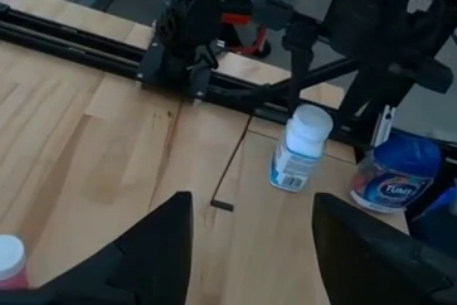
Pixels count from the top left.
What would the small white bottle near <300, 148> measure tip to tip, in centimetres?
~9.2 cm

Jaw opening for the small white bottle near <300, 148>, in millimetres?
~44 mm

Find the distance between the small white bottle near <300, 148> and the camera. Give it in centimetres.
~40.6 cm

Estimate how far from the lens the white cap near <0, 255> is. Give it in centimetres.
~38.0 cm

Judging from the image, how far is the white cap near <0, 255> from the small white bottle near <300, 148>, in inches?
~12.0 in

